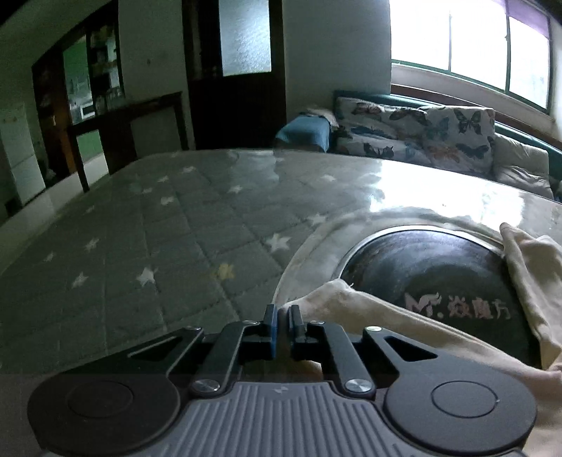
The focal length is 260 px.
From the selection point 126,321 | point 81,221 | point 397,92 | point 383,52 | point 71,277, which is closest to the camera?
point 126,321

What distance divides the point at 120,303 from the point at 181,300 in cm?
6.0

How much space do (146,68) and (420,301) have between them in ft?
8.92

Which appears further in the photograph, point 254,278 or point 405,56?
point 405,56

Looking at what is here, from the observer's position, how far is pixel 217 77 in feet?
6.44

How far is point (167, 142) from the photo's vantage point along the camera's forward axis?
2192 millimetres

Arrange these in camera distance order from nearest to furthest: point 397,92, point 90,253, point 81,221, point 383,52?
point 90,253 → point 81,221 → point 383,52 → point 397,92

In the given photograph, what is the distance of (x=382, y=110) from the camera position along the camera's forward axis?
1423mm

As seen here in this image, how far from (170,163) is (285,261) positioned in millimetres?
383

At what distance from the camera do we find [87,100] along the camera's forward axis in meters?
2.83

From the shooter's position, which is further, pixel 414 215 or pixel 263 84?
pixel 263 84

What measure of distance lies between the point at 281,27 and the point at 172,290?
2050mm

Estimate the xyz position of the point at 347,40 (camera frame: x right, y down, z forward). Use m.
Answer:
(0.455, -1.448, 1.369)

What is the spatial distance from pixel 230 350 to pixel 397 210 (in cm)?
28.6

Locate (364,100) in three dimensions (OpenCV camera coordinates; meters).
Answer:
(0.559, -1.013, 1.532)

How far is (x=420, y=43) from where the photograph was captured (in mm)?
1668

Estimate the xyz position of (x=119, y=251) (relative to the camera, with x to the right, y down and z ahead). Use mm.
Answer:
(-186, 4, 257)

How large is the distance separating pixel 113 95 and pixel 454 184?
264.2 centimetres

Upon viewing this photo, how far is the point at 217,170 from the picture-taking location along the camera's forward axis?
16.67 inches

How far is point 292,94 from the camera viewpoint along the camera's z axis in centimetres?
171.7

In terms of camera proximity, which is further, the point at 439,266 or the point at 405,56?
the point at 405,56

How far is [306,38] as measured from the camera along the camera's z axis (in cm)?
142.7

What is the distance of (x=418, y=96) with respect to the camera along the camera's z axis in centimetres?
164.6
